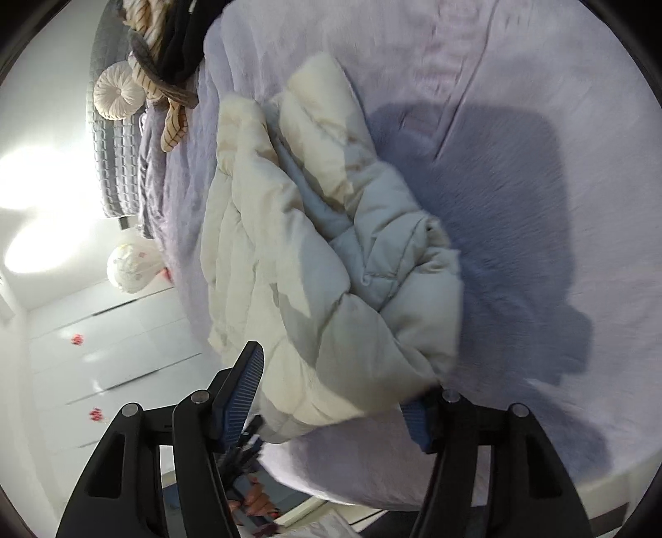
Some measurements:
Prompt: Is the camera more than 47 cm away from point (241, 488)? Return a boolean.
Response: false

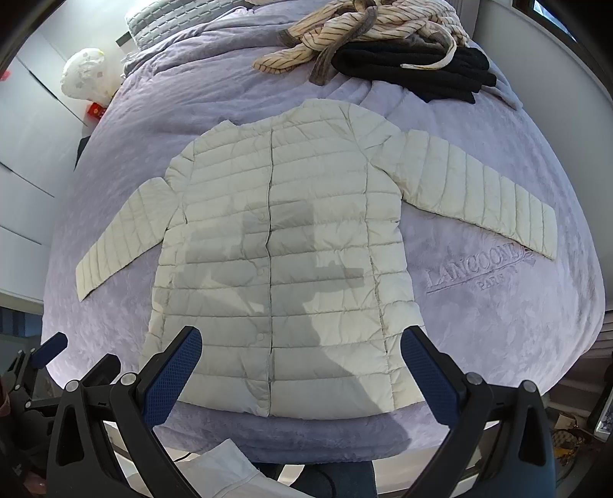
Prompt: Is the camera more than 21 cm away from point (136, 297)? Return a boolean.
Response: true

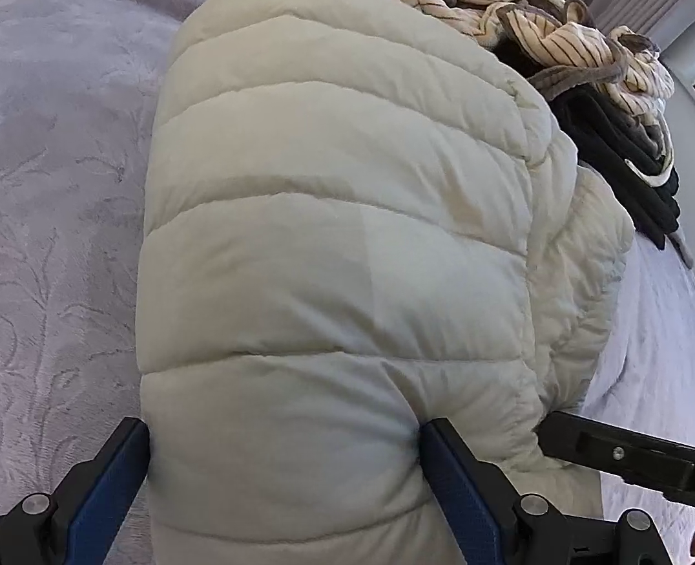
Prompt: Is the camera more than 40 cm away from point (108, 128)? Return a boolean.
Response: false

